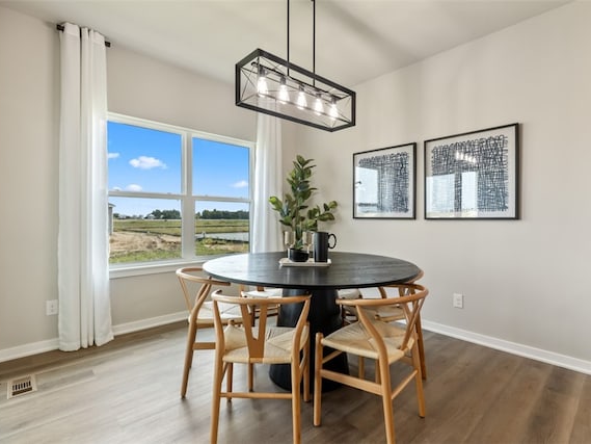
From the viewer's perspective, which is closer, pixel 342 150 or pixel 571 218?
pixel 571 218

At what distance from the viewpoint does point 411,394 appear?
1.95m

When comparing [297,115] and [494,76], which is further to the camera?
[297,115]

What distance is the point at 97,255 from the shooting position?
2.82 m

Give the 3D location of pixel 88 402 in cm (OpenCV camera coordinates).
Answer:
(-123, 108, 193)

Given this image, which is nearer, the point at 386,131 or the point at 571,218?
the point at 571,218

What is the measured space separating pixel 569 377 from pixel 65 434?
313cm

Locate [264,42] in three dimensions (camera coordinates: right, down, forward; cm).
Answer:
(-28, -166, 290)

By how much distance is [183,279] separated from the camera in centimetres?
196

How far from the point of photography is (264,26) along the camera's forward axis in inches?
105

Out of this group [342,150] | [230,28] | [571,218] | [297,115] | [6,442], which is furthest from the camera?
[342,150]

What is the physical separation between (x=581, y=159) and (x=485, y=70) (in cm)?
109

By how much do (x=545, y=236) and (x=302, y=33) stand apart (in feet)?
8.58

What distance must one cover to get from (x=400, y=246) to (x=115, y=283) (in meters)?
2.88

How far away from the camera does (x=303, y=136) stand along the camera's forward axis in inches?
173

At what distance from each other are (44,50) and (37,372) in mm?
2529

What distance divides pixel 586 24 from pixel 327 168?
8.67 ft

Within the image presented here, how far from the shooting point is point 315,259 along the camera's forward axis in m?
2.14

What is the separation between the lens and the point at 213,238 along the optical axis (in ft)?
12.5

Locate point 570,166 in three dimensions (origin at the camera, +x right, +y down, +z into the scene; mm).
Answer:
(2071, -413, 2268)

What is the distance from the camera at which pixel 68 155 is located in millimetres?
2685

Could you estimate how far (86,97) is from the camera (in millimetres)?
2751

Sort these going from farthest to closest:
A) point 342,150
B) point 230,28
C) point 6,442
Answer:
point 342,150 > point 230,28 > point 6,442
